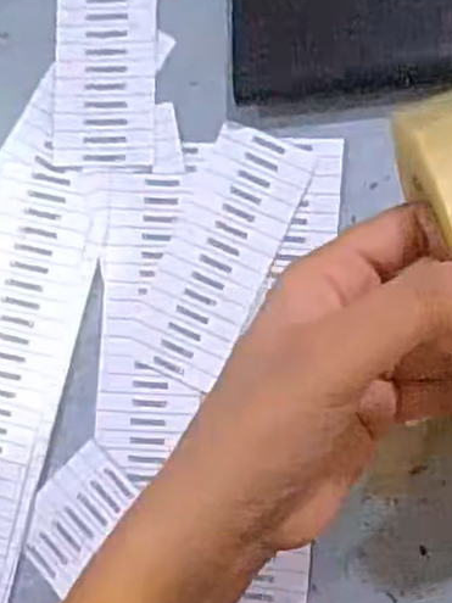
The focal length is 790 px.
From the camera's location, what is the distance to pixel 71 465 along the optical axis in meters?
0.341

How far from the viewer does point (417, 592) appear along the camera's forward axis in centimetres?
30.1

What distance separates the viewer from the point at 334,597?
1.005 feet

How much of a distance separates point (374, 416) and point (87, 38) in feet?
0.729

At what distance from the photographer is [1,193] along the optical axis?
36.4cm

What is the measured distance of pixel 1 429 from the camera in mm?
349

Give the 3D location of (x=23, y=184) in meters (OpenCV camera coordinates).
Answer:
(-0.084, -0.048, 0.365)

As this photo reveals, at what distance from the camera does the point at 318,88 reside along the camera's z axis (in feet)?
1.134

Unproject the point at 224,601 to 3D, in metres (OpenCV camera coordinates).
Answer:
(0.000, 0.091, 0.233)

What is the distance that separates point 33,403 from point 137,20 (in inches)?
6.80

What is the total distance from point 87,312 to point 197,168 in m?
0.077

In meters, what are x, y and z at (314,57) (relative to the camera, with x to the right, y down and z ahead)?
(0.039, -0.101, 0.345)

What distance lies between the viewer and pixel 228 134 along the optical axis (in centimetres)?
35.1

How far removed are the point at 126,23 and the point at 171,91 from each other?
0.123ft

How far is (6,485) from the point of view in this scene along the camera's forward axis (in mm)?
346

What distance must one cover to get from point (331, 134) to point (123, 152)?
90 mm

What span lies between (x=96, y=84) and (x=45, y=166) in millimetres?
42

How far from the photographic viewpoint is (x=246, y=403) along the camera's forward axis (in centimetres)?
20.4
